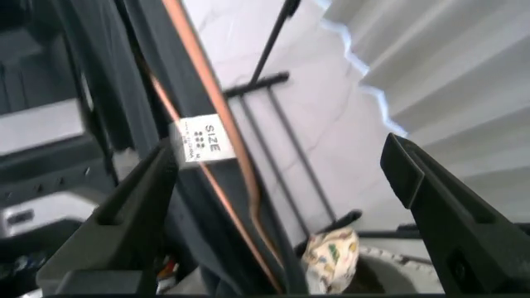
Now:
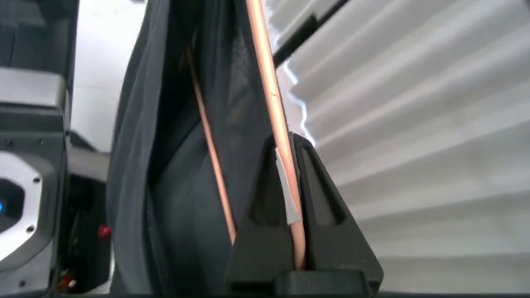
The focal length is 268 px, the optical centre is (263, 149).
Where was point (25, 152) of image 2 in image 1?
[77, 187]
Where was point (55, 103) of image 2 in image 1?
[82, 129]
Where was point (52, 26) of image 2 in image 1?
[50, 48]
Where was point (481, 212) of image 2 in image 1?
out of view
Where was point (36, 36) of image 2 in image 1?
[39, 66]
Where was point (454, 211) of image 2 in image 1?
out of view
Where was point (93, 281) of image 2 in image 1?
[193, 263]
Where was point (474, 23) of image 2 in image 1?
out of view
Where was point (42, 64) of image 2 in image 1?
[56, 94]
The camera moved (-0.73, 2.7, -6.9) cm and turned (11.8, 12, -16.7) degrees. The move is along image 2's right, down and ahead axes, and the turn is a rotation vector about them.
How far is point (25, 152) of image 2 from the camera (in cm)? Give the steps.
Match in image 1: (77, 187)
Lens distortion: too large to triangulate
Depth: about 35.2 cm
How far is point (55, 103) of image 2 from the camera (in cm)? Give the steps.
Match in image 1: (82, 129)
Lens distortion: small
Without the rotation = (82, 129) rotated by (-11.8, -12, 16.7) degrees = (-2, 116)
Parallax in x = -2 - 55 = -57 px
Pixels from centre = -2 - 263 = -265 px
Depth = (focal length * move right - pixels from centre * move ahead) / parallax = (268 * (-0.73) - (-265) * (-6.9)) / (-57) = (-195.64 - 1828.5) / (-57) = -2024.14 / (-57) = 35.5 cm
